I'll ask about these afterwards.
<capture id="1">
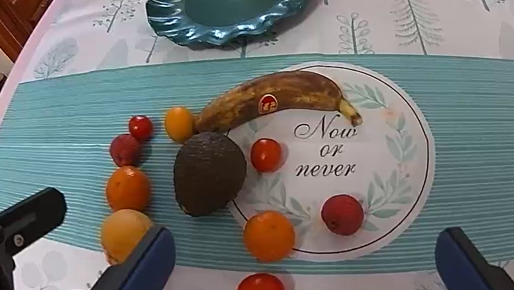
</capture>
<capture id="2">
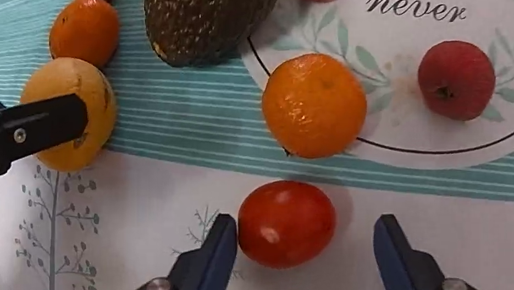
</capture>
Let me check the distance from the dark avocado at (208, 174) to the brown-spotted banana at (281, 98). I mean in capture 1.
10.4 centimeters
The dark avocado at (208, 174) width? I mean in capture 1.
6.0 centimeters
